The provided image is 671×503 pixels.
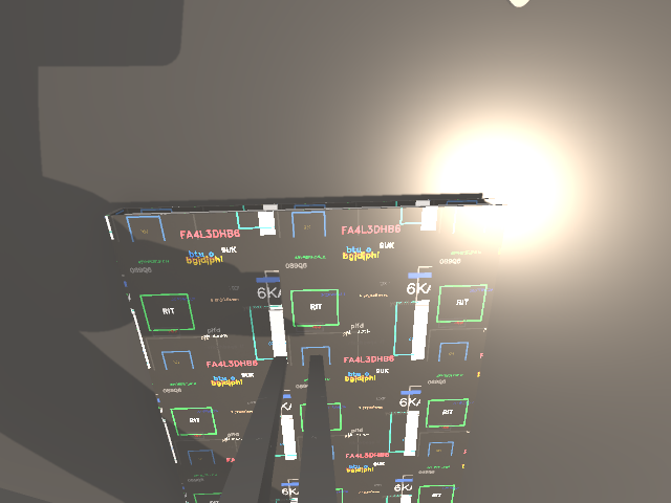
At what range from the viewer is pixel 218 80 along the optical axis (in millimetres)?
118

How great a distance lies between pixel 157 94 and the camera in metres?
0.120

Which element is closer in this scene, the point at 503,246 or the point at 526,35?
the point at 526,35

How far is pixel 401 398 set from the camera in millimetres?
159

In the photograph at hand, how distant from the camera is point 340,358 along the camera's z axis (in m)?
0.150

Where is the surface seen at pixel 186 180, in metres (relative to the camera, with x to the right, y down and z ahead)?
(-0.057, -0.027, 0.131)

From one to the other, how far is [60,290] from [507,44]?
0.201 meters

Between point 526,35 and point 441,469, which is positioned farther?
point 441,469

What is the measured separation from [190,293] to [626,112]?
0.179 metres

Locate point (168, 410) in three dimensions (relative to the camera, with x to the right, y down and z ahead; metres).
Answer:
(-0.078, 0.074, 0.159)

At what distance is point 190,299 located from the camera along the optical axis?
5.41 inches

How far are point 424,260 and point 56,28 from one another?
149mm

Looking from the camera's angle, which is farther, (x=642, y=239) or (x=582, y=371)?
(x=582, y=371)

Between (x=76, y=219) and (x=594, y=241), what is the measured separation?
8.39 inches

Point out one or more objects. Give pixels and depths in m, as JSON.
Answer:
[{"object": "book", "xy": [330, 301], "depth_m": 0.139}]

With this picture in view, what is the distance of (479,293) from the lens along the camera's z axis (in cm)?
13.9

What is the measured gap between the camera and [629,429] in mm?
185

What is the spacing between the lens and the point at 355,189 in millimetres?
133
